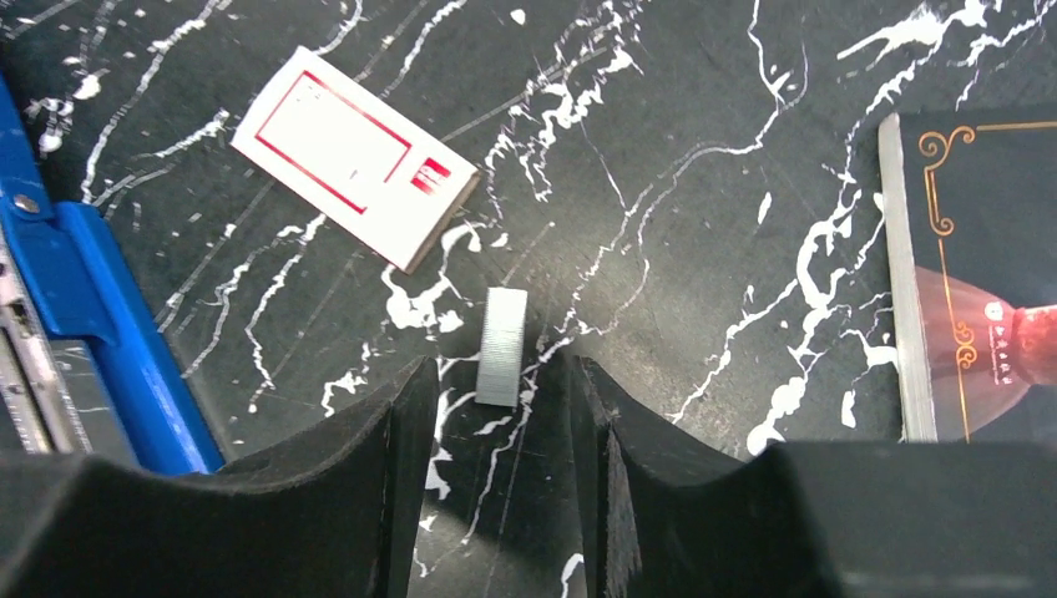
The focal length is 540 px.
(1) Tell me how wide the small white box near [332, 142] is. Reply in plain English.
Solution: The small white box near [332, 142] has a width of 38mm.
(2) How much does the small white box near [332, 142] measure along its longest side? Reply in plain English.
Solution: The longest side of the small white box near [332, 142] is approximately 70mm.
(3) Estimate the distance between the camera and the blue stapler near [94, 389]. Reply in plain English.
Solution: Looking through the camera, the blue stapler near [94, 389] is about 155mm away.
